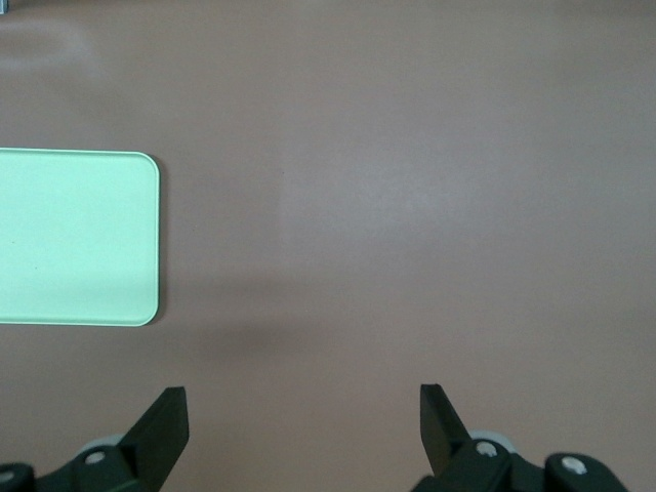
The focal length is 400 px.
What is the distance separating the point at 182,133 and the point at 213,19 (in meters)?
0.18

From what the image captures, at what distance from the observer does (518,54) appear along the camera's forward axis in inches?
23.71

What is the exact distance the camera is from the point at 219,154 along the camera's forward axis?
605mm

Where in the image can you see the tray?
[77, 238]

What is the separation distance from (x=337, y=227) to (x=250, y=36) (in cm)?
31.7

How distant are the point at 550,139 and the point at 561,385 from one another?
0.39m

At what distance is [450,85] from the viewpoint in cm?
60.3

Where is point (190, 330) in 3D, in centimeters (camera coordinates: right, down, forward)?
(-21.9, 12.9, 61.8)

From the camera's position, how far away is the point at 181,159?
0.60 meters

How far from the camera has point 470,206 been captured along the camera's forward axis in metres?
0.61

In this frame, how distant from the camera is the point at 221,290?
61.5cm

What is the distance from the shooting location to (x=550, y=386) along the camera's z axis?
62.9 cm

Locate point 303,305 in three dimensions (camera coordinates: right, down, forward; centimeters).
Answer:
(-4.1, 9.1, 61.8)

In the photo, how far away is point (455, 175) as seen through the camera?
0.61 meters

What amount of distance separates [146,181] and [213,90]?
173mm
